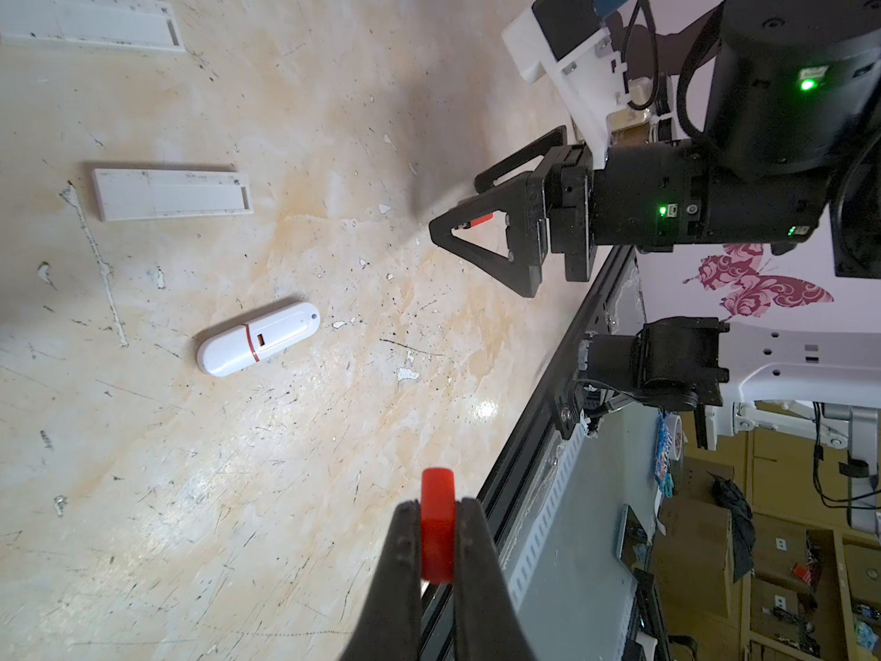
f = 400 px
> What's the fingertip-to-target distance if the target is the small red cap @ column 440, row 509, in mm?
9 millimeters.
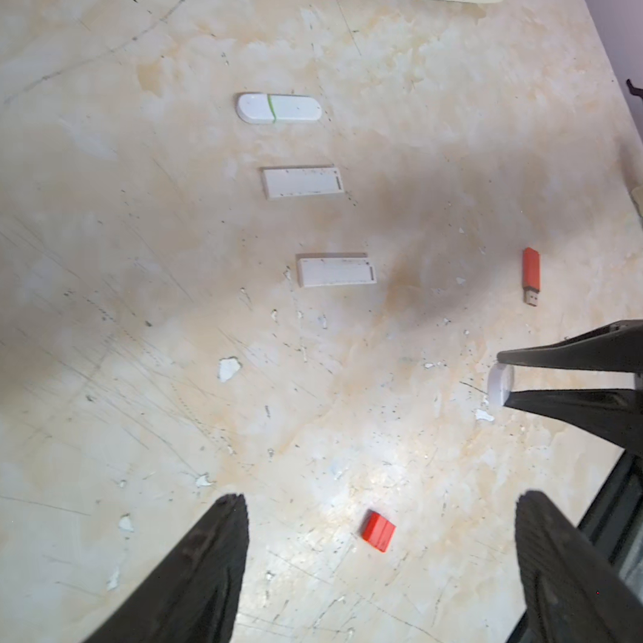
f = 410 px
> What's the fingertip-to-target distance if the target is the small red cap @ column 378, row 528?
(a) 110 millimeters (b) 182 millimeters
b
